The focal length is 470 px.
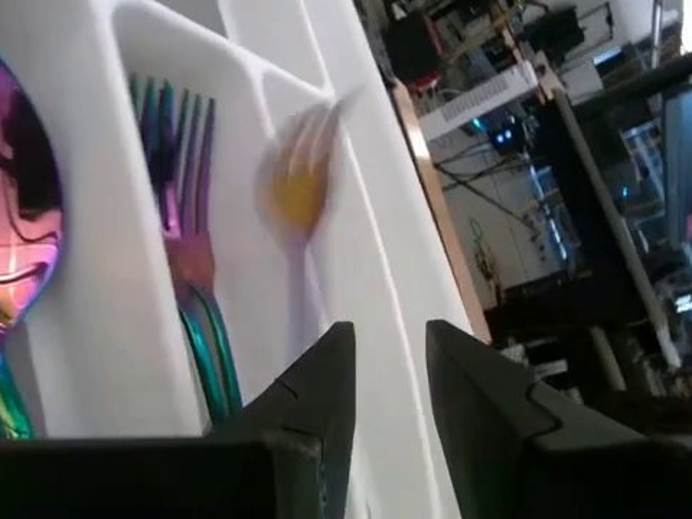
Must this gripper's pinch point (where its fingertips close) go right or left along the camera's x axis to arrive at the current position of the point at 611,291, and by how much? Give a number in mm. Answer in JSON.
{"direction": "right", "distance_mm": 405}

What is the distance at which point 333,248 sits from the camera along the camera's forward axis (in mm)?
201

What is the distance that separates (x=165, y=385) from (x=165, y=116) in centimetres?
9.3

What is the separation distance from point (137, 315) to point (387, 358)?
0.12 meters

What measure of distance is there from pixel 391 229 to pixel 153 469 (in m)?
0.20

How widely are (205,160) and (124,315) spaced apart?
0.08 metres

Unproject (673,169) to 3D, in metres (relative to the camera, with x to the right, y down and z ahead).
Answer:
(0.597, -0.164, 0.845)

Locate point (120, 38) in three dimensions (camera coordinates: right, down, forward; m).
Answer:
(-0.062, -0.061, 0.129)

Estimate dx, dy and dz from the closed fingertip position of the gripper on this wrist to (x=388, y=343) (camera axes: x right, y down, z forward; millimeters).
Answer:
(8, 16, 89)

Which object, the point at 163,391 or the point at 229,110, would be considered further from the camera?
the point at 229,110

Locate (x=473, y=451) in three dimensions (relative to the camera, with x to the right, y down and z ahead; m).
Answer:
(0.021, 0.031, 0.076)

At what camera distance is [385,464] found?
7.48 inches

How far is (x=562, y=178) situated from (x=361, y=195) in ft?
2.30

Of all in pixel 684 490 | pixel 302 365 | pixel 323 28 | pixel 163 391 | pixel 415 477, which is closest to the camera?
pixel 684 490

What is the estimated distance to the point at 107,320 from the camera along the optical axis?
103mm

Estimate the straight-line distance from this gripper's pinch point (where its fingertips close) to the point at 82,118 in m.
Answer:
0.09

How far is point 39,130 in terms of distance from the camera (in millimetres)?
109

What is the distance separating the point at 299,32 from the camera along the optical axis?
0.23 meters

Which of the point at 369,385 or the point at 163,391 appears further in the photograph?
the point at 369,385

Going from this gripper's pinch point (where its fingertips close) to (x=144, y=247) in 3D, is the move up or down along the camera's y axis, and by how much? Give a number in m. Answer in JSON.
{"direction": "up", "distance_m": 0.023}

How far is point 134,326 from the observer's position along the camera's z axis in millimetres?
103

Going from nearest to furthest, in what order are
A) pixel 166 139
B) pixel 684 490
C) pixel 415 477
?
pixel 684 490, pixel 166 139, pixel 415 477

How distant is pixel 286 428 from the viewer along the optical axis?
0.193 ft

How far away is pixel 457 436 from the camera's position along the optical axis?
0.08 meters

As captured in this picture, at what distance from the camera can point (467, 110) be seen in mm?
2916

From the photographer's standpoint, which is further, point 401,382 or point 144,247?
point 401,382

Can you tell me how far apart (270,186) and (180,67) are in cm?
4.7
